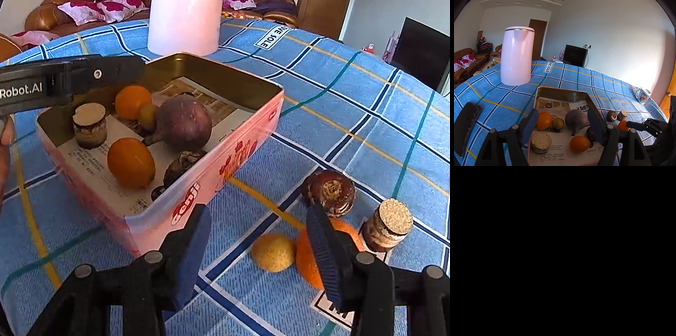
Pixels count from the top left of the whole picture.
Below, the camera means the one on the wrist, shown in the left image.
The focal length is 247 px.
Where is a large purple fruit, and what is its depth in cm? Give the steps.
Position in the image: (183, 122)
Endpoints: (167, 145), (200, 102)
Span in the image = √((200 - 167)² + (145 - 102)²) = 54 px
Actual span ≈ 4.3 cm
Distance from the camera = focal length · actual span / span in the image = 247 · 4.3 / 54 = 19.7 cm
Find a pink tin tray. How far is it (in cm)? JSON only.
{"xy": [221, 179], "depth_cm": 18.2}
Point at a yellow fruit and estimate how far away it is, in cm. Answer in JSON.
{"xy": [273, 251], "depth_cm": 13.4}
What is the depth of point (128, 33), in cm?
40.7
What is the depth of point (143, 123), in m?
0.212
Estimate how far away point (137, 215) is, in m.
0.105
